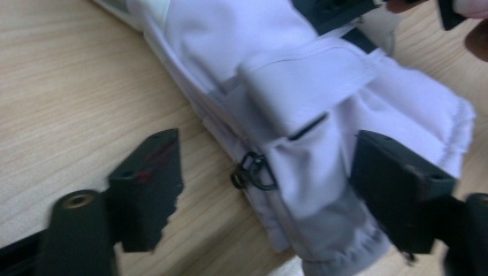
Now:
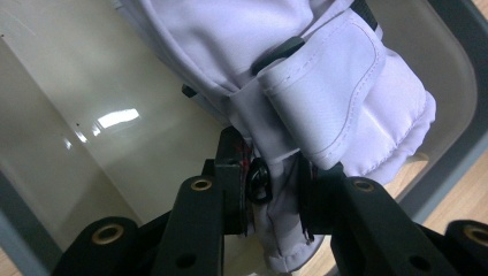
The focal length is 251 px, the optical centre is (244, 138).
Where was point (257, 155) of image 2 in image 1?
on the gripper
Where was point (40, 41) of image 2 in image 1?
out of view
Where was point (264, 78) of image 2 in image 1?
moved
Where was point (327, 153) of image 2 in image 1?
moved
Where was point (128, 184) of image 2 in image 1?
out of view
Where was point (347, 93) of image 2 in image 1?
moved
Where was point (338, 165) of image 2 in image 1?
moved
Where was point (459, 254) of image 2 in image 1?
on the gripper
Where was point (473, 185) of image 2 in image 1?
out of view
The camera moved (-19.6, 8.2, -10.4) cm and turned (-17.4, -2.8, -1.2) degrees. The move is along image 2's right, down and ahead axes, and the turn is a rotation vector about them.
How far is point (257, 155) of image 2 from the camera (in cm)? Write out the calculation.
Match in image 1: it moves with the camera, so can't triangulate
Depth ~ 8.7 cm
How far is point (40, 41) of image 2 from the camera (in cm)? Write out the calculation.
Match in image 1: out of view, so can't triangulate
Depth ~ 15.1 cm
